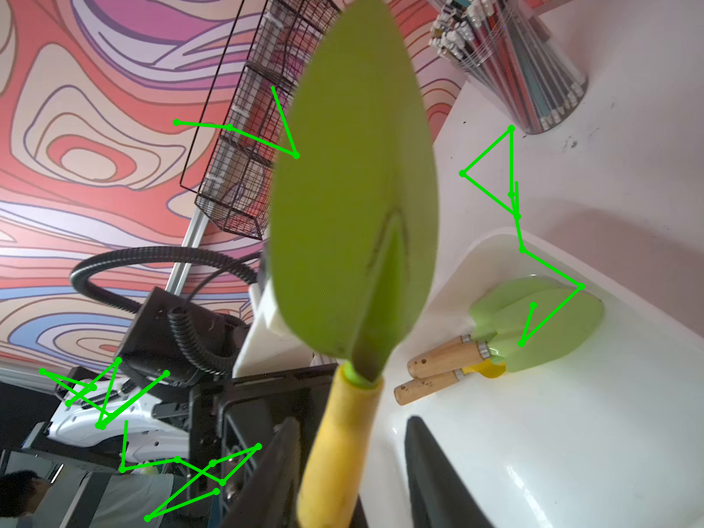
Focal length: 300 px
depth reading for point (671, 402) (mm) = 214
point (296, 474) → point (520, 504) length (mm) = 292
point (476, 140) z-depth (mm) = 519
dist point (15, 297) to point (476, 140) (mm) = 904
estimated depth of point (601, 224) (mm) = 300
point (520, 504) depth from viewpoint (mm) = 272
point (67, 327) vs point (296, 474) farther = point (67, 327)
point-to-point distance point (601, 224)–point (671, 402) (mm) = 156
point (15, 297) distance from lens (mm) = 570
